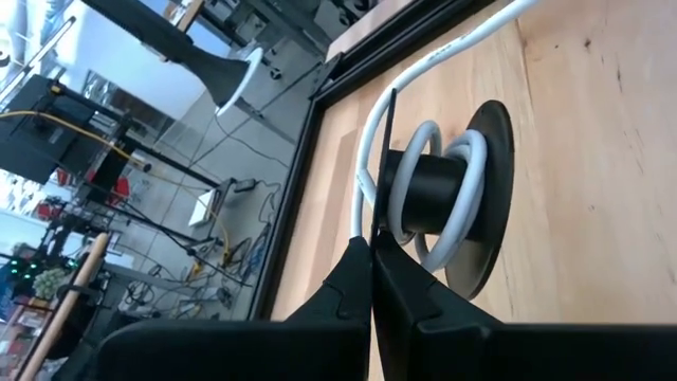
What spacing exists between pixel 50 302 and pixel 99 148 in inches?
37.62

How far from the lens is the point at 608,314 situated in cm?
15.7

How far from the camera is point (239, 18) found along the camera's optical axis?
3.200m

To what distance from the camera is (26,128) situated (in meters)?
1.936

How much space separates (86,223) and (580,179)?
2.710 m

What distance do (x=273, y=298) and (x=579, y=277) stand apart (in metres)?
0.281

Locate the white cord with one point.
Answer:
(401, 189)

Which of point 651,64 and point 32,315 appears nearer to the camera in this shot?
point 651,64

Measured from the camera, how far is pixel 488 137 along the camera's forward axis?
0.110 m

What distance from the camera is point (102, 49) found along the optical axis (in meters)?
4.502

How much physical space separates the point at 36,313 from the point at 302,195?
2120 mm

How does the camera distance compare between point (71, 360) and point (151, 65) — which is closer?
point (71, 360)

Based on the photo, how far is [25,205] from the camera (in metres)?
3.463

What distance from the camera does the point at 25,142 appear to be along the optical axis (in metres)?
1.936

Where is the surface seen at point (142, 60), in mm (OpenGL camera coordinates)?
(-2762, 1847, -4710)

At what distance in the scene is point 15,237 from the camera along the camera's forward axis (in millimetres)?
3321

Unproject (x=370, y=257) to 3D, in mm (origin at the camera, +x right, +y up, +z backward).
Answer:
(8, -16, -87)

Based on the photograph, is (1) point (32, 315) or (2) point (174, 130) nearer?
(1) point (32, 315)

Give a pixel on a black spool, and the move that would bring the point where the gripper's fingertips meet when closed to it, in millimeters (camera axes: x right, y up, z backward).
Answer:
(450, 196), offset (25, 18, 0)
